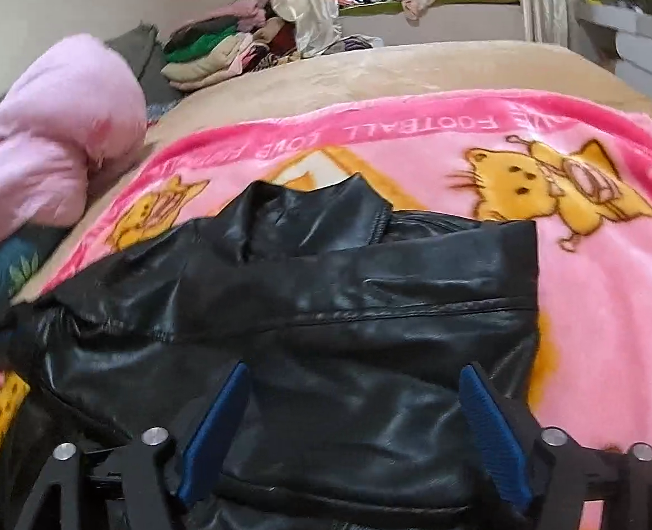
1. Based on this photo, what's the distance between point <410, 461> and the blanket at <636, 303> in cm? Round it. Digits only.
19
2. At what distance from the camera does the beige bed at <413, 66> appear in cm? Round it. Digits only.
87
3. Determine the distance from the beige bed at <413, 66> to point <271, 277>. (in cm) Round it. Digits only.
93
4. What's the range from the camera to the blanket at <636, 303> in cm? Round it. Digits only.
16
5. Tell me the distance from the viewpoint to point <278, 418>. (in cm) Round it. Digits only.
18
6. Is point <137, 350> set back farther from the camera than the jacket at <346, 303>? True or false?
True.
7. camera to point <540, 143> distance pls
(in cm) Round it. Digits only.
36
